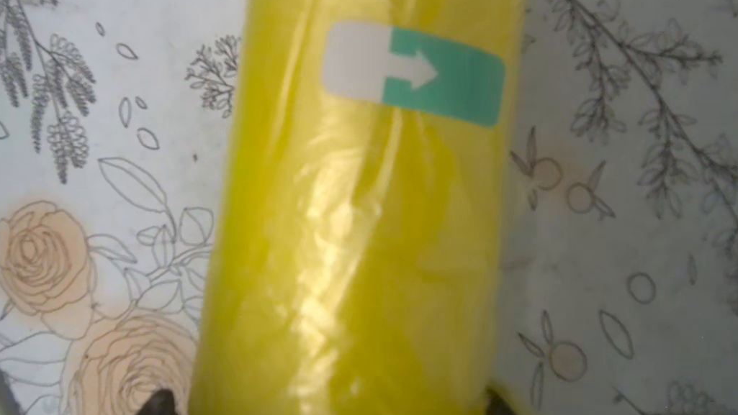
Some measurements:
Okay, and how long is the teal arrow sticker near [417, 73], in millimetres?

28 mm

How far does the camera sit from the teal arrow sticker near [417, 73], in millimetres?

67 mm

